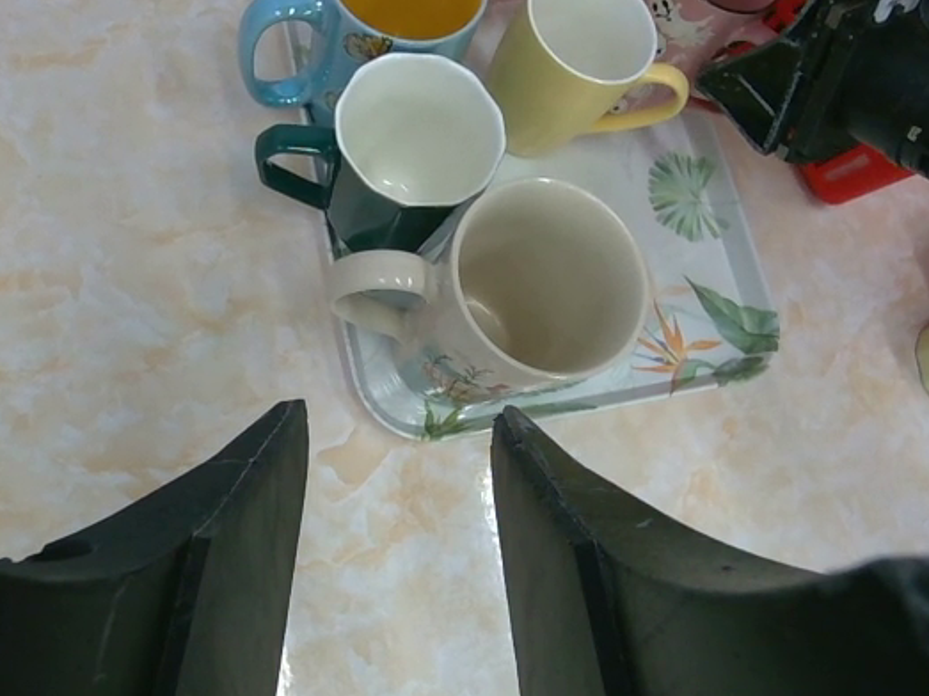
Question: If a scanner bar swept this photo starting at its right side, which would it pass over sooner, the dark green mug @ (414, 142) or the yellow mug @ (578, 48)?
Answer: the yellow mug

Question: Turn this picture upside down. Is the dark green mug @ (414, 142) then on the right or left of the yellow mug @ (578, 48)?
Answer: right

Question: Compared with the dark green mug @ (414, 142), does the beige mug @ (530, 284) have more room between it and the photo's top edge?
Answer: yes

